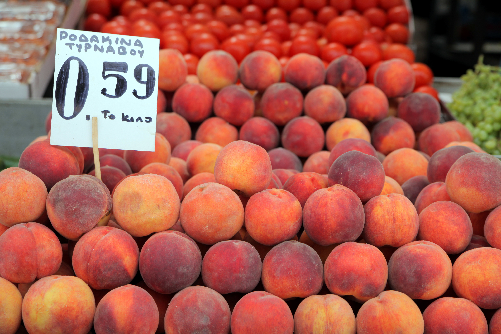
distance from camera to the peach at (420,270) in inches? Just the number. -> 21.3
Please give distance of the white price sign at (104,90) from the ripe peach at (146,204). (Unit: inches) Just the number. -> 5.6
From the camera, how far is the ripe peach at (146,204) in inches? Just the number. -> 22.2
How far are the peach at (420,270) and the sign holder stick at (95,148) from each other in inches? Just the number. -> 14.1
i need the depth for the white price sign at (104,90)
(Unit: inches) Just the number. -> 24.1
